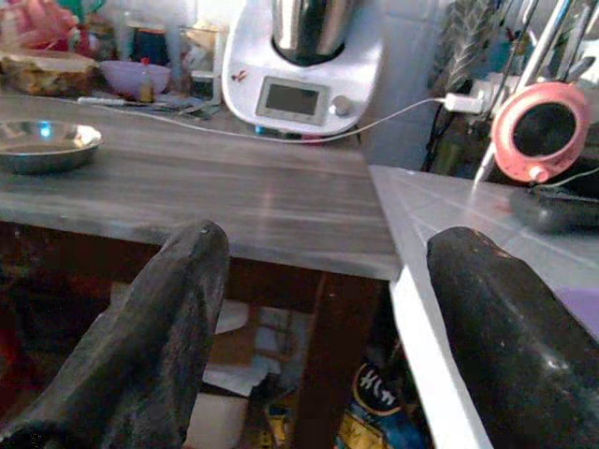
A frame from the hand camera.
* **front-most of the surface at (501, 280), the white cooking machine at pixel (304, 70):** The surface at (501, 280)
